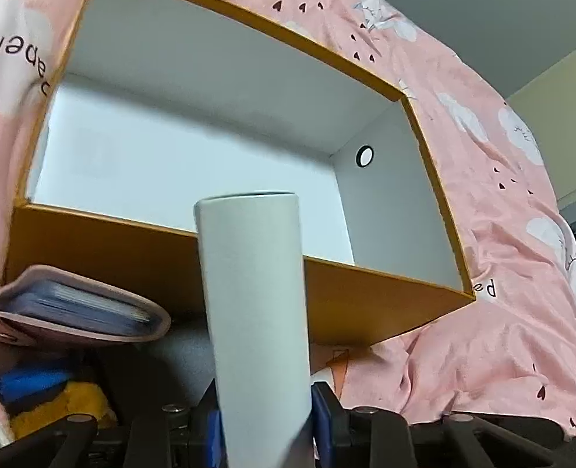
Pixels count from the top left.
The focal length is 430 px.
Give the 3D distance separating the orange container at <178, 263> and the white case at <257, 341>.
About 100 mm.

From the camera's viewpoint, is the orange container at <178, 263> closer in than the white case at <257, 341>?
Nope.

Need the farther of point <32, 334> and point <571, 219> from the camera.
Point <571, 219>.

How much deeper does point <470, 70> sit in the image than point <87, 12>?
About 731 mm.

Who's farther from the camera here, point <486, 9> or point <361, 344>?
Point <486, 9>.

